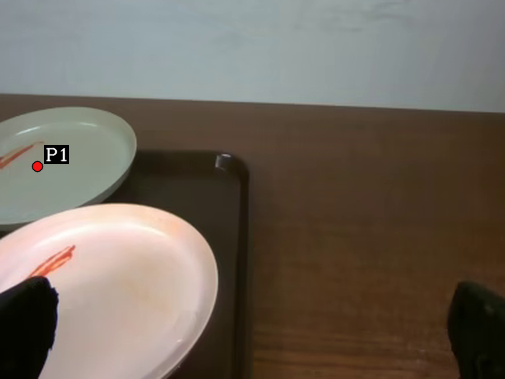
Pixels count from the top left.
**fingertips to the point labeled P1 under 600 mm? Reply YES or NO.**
YES.

